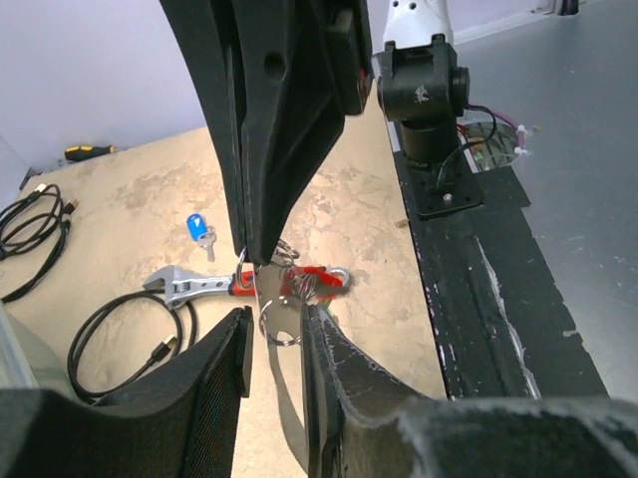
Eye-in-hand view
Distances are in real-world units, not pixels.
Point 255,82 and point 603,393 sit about 33.8cm from each other.
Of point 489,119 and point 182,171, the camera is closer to point 489,119.
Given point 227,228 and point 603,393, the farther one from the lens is point 227,228.
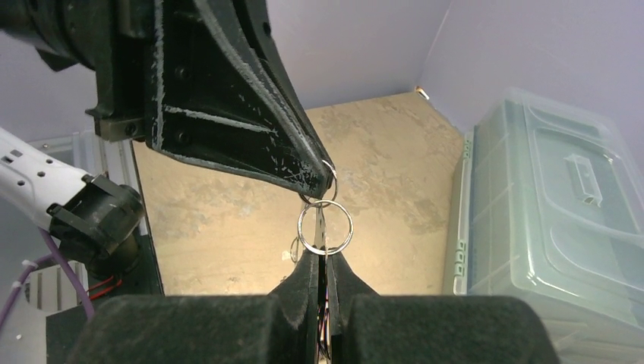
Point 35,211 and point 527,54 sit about 83.9cm from each other.
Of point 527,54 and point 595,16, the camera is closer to point 595,16.
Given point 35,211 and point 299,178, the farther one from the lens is point 35,211.
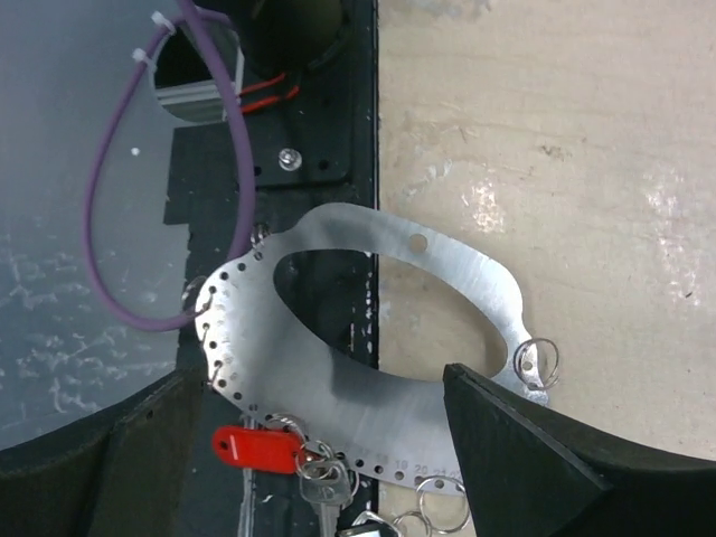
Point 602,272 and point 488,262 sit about 6.2cm from each other.
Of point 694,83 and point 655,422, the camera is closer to point 655,422.
